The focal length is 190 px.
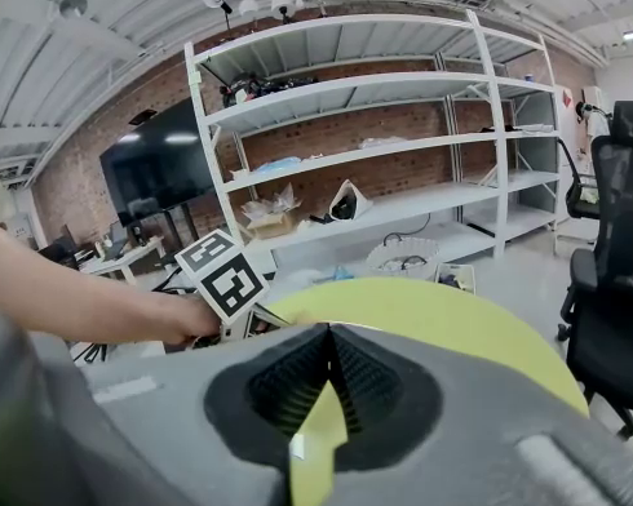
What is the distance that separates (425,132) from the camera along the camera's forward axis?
4.951 ft

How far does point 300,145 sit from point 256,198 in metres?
0.628

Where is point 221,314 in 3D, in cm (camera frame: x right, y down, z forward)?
(-9.8, 6.5, 19.3)

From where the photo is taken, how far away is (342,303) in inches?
15.90

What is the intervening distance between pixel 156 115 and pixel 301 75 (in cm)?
123.2

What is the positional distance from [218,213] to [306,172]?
97.2 centimetres

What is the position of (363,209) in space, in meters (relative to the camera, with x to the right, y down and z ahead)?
(0.327, -0.296, 1.303)

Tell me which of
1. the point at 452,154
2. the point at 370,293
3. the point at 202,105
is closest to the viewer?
the point at 370,293

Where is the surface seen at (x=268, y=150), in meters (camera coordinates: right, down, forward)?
(-0.445, -0.911, 1.584)

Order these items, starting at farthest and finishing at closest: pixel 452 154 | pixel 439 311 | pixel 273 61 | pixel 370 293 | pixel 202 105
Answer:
pixel 452 154 → pixel 273 61 → pixel 202 105 → pixel 370 293 → pixel 439 311

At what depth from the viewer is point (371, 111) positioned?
56.89 inches

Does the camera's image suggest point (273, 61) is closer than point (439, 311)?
No

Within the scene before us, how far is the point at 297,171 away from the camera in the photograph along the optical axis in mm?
1059

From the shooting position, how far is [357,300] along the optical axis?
40.3cm

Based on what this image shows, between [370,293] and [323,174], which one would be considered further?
[323,174]

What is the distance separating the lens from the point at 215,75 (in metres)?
1.007

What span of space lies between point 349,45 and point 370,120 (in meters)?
0.664

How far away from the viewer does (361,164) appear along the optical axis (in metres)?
1.656

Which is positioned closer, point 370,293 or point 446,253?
point 370,293

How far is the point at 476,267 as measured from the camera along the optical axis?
135.2cm

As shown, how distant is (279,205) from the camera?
1.253 metres

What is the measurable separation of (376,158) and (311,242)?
1021mm

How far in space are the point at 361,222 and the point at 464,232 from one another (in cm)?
114.6
